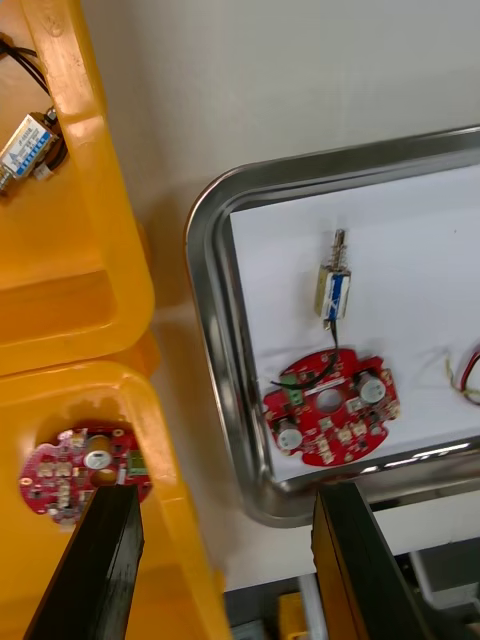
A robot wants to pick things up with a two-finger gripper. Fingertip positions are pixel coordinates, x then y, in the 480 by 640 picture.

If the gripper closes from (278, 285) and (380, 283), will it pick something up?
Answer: Yes

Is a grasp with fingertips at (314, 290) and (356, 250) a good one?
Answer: No

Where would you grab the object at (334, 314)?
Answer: [[300, 284], [360, 285]]

